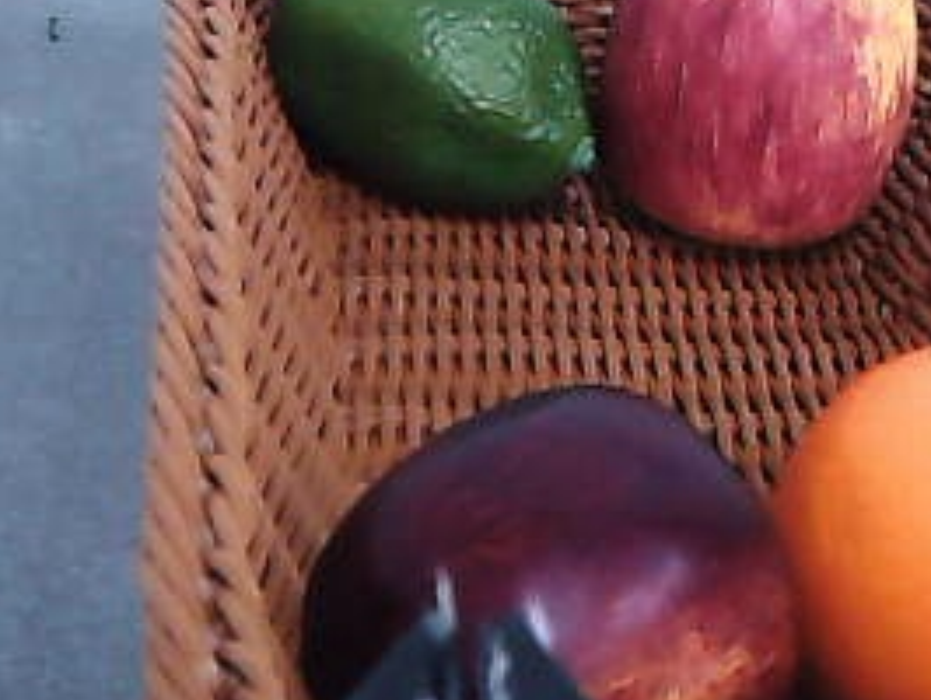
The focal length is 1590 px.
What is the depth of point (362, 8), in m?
0.352
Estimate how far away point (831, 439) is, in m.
0.244
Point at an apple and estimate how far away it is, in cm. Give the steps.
Position in the image: (761, 68)
Edges: (607, 73), (909, 112)
Size in pixels = √((909 − 607)² + (112 − 73)²) = 305 px
Real size ≈ 6.6 cm
Distance from the camera = focal length × real size / size in pixels = 1590 × 6.6 / 305 = 34.4 cm
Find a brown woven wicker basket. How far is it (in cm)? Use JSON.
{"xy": [334, 323], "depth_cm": 33.2}
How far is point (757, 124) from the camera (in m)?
0.338
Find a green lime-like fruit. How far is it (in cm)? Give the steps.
Position in the image: (425, 75)
Edges: (283, 0), (593, 155)
Size in pixels = √((593 − 283)² + (155 − 0)²) = 347 px
Real size ≈ 7.9 cm
Distance from the camera = focal length × real size / size in pixels = 1590 × 7.9 / 347 = 36.2 cm
